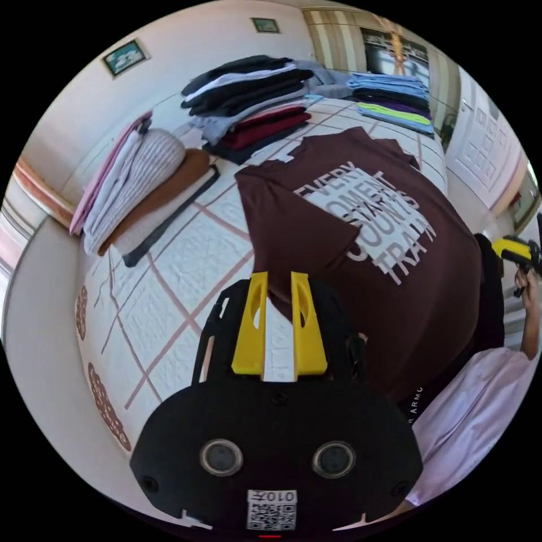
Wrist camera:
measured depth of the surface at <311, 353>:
6.8 cm.
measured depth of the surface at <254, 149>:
42.1 cm.
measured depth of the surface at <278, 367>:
21.4 cm.
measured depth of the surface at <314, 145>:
37.1 cm.
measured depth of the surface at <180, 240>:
35.5 cm.
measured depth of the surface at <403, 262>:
22.3 cm.
